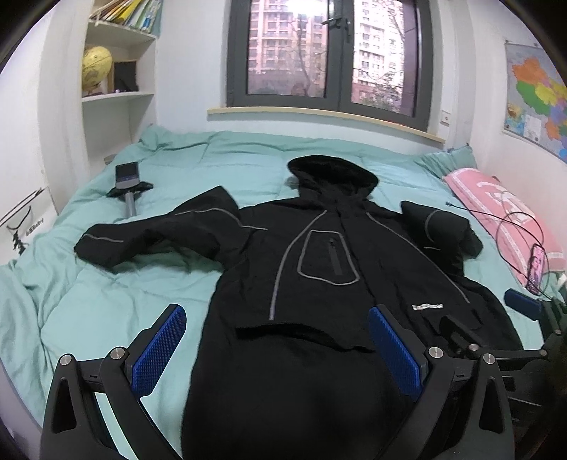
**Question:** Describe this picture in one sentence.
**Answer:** A black jacket with light piping is spread out on a pale teal bed in front of a window, with black gripper fingers with blue pads reaching in from the bottom of the view.

**Question:** what depth is point (130,182) at
I need it in cm. Leave out the unit.
**Answer:** 54.4

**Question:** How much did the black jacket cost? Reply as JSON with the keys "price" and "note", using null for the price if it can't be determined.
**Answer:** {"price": null, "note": "The photo doesn't show what the jacket cost, so I can't tell."}

**Question:** The point at (127,180) or the teal bedspread at (117,290), farther from camera?
**Answer:** point at (127,180)

**Question:** Where along the depth axis is point (274,275), counting from the camera in cm? Leave out the unit.
**Answer:** 37.4

